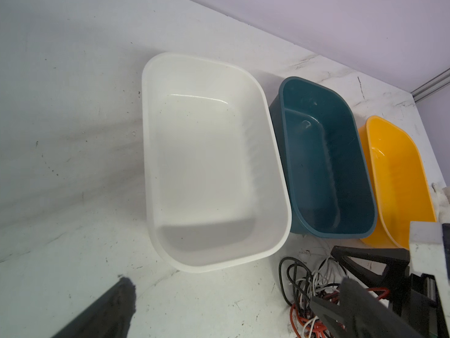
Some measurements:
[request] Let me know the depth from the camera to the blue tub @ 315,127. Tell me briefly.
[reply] About 42 cm from the camera.
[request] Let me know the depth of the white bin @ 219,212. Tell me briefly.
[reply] About 28 cm from the camera.
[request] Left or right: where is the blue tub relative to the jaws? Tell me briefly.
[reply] right
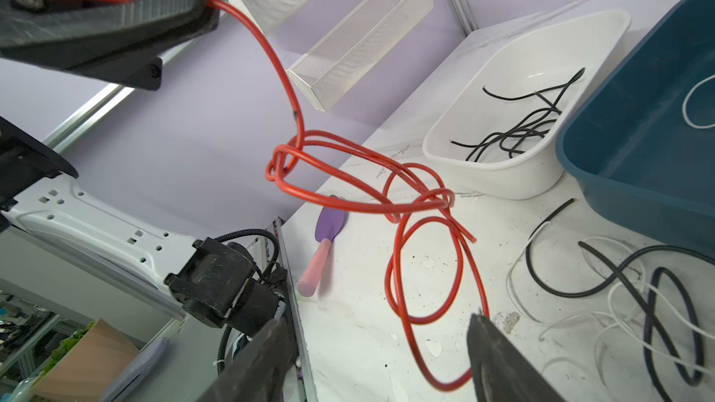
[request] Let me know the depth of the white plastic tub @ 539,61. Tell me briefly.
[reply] About 39 cm from the camera.
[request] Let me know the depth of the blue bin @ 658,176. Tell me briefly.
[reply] About 22 cm from the camera.
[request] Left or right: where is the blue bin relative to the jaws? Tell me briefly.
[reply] right
